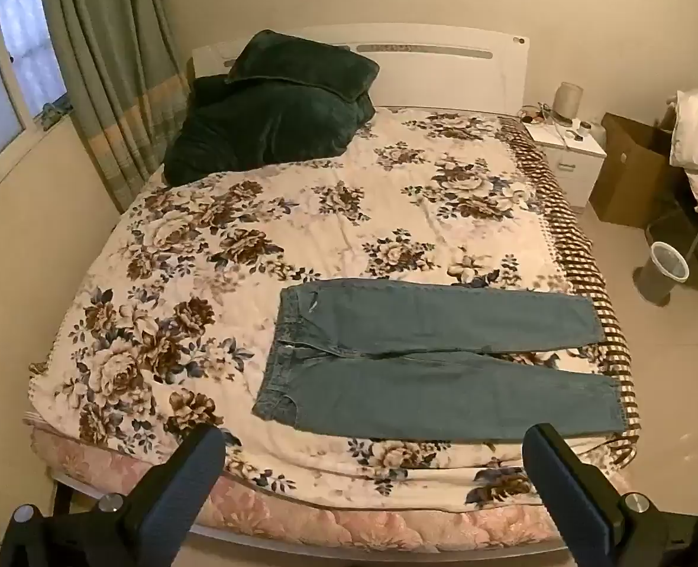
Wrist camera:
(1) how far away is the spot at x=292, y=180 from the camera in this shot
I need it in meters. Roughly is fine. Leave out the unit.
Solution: 1.3
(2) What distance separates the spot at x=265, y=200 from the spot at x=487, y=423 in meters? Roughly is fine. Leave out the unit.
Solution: 1.0
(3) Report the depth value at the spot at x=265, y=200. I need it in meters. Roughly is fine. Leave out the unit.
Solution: 1.3
